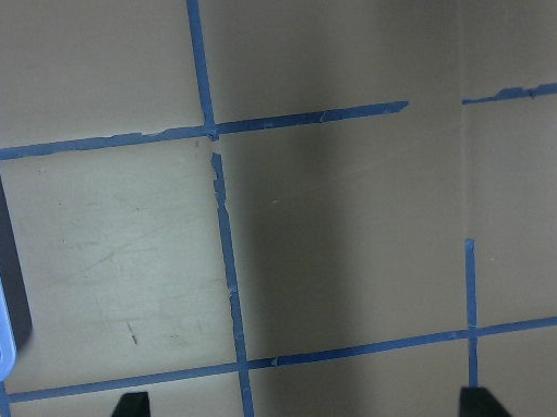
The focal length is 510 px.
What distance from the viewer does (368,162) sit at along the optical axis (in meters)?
0.482

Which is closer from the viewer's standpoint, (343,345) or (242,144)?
(242,144)

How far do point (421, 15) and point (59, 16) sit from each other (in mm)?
318

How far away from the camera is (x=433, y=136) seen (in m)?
0.484

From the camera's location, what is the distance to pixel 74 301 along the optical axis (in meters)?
0.477

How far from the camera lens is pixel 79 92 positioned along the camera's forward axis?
0.443 m

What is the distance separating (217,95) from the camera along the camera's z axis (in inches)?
17.96

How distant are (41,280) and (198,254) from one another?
0.150 m

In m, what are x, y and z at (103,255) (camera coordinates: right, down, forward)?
(-0.166, 0.044, 0.472)

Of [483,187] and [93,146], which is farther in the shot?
[483,187]

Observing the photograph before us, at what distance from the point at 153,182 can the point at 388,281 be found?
24.9 cm

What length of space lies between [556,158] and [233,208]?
0.317m

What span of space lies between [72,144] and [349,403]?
377 mm

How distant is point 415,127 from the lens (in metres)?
0.481

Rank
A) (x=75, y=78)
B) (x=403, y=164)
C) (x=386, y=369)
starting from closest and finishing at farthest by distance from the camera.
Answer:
(x=75, y=78), (x=403, y=164), (x=386, y=369)

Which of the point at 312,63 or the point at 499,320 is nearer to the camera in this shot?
the point at 312,63

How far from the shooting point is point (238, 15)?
0.446 m

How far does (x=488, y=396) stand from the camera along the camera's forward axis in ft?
0.448

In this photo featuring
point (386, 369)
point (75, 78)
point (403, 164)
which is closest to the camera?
point (75, 78)

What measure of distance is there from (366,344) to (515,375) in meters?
0.168

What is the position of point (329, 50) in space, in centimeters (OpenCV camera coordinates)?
(4.6, -14.2, 46.0)

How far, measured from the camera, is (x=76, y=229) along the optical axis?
464mm

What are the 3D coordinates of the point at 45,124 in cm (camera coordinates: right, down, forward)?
(-20.8, -7.5, 44.5)
